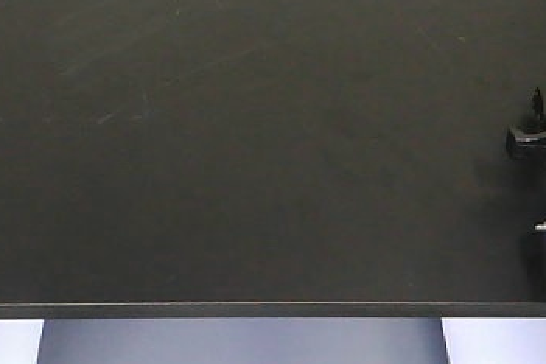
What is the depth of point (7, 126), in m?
0.657
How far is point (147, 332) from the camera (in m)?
1.352
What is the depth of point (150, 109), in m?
0.672
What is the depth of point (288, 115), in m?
0.674
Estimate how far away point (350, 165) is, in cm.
63.2
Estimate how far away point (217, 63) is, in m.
0.711
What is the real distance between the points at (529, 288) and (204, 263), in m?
0.241
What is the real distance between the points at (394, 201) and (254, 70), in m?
0.183
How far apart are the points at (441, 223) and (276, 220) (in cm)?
13.0
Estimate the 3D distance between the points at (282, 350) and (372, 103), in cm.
78.6
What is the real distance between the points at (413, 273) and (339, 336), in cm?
81.3
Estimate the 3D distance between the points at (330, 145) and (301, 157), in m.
0.028
